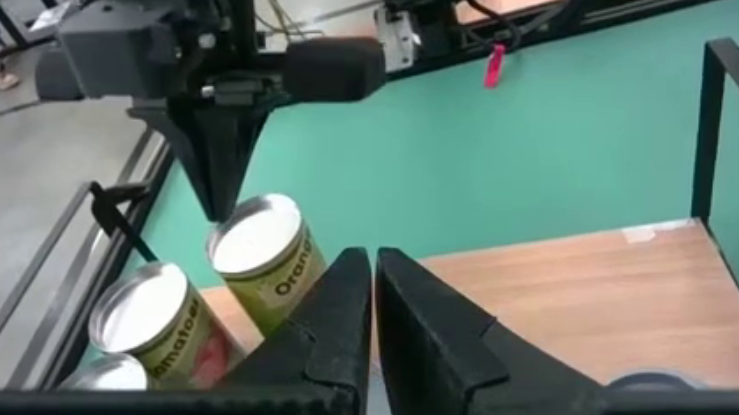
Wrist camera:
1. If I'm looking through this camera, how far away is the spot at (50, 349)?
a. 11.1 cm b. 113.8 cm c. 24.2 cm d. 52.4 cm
d. 52.4 cm
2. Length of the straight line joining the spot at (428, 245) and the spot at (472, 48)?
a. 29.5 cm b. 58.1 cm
a. 29.5 cm
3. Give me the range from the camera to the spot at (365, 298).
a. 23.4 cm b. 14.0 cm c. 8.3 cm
c. 8.3 cm
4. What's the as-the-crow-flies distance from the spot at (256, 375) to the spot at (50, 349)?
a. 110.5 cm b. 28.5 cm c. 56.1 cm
c. 56.1 cm
